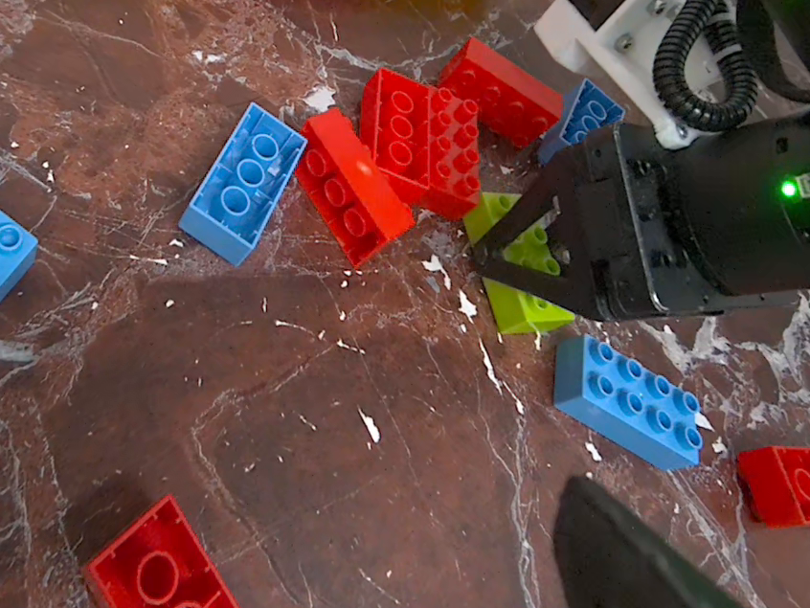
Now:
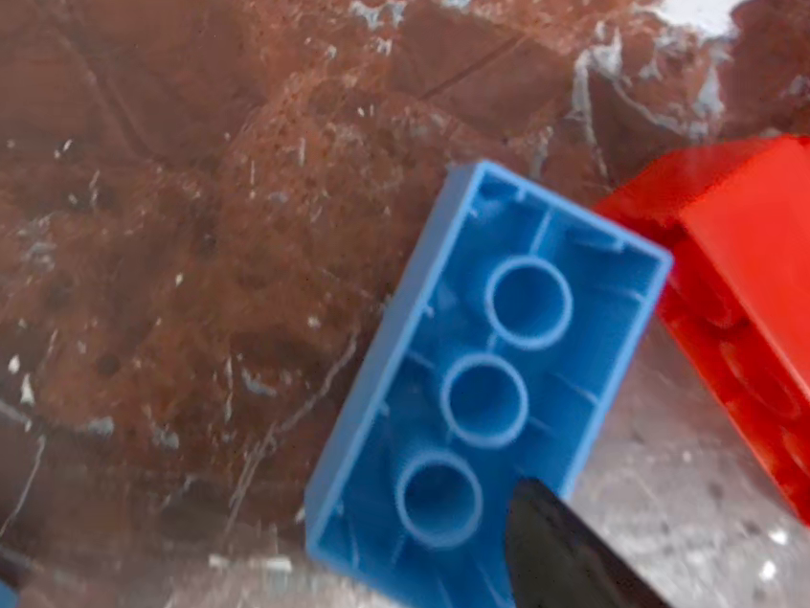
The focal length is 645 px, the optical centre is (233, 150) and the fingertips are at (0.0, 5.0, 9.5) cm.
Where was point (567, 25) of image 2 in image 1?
[277, 97]
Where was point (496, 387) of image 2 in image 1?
[254, 171]
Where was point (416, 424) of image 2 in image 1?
[229, 176]
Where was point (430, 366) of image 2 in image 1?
[234, 161]
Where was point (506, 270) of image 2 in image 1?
[258, 137]
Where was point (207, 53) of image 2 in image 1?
[146, 72]
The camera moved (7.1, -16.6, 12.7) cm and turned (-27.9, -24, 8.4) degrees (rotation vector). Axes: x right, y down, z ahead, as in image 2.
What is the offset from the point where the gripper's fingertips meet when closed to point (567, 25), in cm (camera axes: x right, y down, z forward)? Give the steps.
In image 1: (277, 97)
Lens distortion: small
Corrected for the turn = (277, 97) rotated by (27.9, 24, -8.4) degrees = (580, -337)
Parallax in y = -337 - 25 = -362 px
Pixels from centre = -337 - 150 = -487 px
Depth = (focal length * move down - pixels from centre * move ahead) / parallax = (645 * (-16.6) - (-487) * 12.7) / (-362) = (-10707 - (-6184.9)) / (-362) = -4522.1 / (-362) = 12.5 cm
Right of the camera = (x - centre x) * depth / focal length = (567 - 233) * 12.5 / 645 = 6.5 cm
Down from the camera = (y - centre y) * depth / focal length = (25 - 150) * 12.5 / 645 = -2.4 cm
Offset = (right, down, depth) - fingertips = (6.5, -2.4, 12.5) - (0.0, 5.0, 9.5) = (6.5, -7.4, 3.0) cm
Between the fingers? no
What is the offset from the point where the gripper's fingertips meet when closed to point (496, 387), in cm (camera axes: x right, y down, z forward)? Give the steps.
In image 1: (254, 171)
Lens distortion: small
Corrected for the turn = (254, 171) rotated by (27.9, 24, -8.4) degrees = (549, -216)
Parallax in y = -216 - 387 = -603 px
Pixels from centre = -216 - 150 = -366 px
Depth = (focal length * move down - pixels from centre * move ahead) / parallax = (645 * (-16.6) - (-366) * 12.7) / (-603) = (-10707 - (-4648.2)) / (-603) = -6058.8 / (-603) = 10.0 cm
Right of the camera: about 4.1 cm
Down from the camera: about 3.4 cm
Offset = (right, down, depth) - fingertips = (4.1, 3.4, 10.0) - (0.0, 5.0, 9.5) = (4.1, -1.6, 0.5) cm
Between the fingers? maybe
